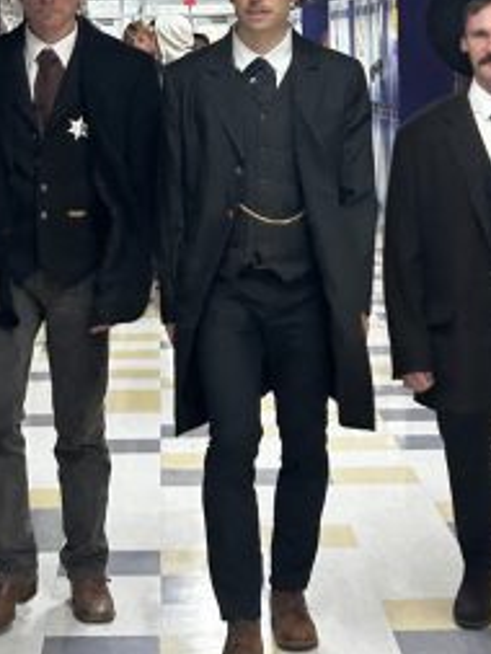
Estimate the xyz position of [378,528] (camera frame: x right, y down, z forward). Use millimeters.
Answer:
(393, 593, 5219)

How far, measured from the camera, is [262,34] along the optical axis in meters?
3.88

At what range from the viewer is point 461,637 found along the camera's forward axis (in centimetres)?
426

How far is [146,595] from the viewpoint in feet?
15.0

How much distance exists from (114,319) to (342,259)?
1.97ft

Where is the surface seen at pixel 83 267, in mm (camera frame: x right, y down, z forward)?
(-384, -141, 4113)

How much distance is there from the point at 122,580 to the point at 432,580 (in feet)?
2.72

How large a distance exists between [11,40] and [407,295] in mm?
1147

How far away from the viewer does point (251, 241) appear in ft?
12.5

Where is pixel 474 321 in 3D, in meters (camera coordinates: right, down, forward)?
(0.50, -0.01, 3.82)

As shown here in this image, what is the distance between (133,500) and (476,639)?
1.63 m

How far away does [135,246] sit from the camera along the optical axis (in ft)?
13.4

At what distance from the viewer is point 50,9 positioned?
410 cm

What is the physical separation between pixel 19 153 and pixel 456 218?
1055 mm

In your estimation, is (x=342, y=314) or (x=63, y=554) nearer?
(x=342, y=314)

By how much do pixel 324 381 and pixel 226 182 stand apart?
0.50m

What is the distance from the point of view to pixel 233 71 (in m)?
3.89

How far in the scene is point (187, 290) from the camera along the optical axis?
3.83 metres

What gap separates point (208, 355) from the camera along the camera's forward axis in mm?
3860
